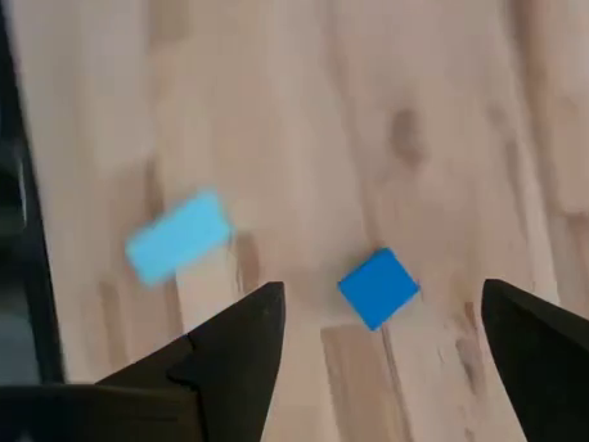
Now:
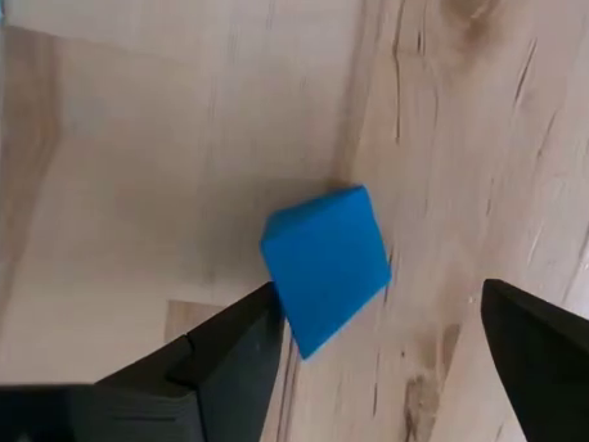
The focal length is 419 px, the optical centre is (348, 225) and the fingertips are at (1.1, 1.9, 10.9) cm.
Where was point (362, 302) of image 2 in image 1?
[403, 301]
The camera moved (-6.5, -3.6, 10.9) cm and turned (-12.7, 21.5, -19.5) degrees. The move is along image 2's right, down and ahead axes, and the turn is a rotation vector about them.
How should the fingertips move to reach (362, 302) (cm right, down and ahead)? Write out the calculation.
Match in image 1: (403, 301)
Lens distortion: small
With the camera's turn undone = (403, 301) rotated by (12.7, -21.5, 19.5) degrees = (233, 196)
Parallax in x = 233 - 362 = -129 px
Pixels from centre = 233 - 348 = -115 px
Depth = (focal length * move right - pixels from centre * move ahead) / parallax = (419 * (-6.5) - (-115) * 10.9) / (-129) = (-2723.5 - (-1253.5)) / (-129) = -1470 / (-129) = 11.4 cm
Right of the camera = (x - centre x) * depth / focal length = (362 - 348) * 11.4 / 419 = 0.4 cm
Down from the camera = (y - centre y) * depth / focal length = (302 - 225) * 11.4 / 419 = 2.1 cm
From the fingertips = (right, down, depth) - fingertips = (0.4, 2.1, 11.4) - (1.1, 1.9, 10.9) = (-0.7, 0.2, 0.5) cm
If I closed now, would that point be between the fingertips? yes
